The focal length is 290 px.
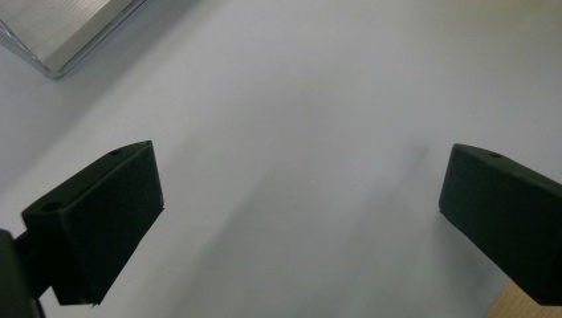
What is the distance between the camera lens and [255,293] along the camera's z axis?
110 mm

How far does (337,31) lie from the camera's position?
152 millimetres

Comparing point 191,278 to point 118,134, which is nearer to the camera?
point 191,278

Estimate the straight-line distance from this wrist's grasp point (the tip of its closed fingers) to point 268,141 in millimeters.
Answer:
31

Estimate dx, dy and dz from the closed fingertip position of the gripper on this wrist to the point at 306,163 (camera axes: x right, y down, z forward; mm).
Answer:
(1, -4, 14)

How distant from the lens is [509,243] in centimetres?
6.5

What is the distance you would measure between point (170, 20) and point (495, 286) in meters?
0.215

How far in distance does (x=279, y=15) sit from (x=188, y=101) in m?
0.072

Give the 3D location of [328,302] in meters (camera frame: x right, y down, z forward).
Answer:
(0.017, 0.052, 0.103)

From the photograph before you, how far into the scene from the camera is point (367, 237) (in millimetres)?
109

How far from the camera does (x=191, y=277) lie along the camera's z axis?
0.117 meters

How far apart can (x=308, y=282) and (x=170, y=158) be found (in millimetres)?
88

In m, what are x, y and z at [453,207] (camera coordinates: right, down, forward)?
(0.050, 0.014, 0.082)

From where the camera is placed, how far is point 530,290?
6.1cm

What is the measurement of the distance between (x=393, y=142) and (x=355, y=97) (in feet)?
0.092

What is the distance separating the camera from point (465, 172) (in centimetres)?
7.6

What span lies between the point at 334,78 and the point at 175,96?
0.087 meters

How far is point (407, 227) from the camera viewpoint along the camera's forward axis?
108mm

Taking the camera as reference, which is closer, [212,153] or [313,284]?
[313,284]

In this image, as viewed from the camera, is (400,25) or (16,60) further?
(16,60)

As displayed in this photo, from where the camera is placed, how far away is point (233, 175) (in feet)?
0.432

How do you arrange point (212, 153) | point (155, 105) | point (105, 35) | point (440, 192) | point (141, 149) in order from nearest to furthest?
point (141, 149), point (440, 192), point (212, 153), point (155, 105), point (105, 35)

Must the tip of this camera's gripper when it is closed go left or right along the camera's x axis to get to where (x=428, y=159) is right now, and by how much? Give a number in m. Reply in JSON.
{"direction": "right", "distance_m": 0.050}

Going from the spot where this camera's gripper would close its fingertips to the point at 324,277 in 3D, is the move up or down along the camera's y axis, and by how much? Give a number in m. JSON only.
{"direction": "down", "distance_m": 0.038}

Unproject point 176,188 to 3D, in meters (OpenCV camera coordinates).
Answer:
(-0.048, 0.014, 0.135)

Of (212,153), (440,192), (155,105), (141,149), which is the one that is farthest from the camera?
(155,105)

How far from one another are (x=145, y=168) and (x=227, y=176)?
51 mm
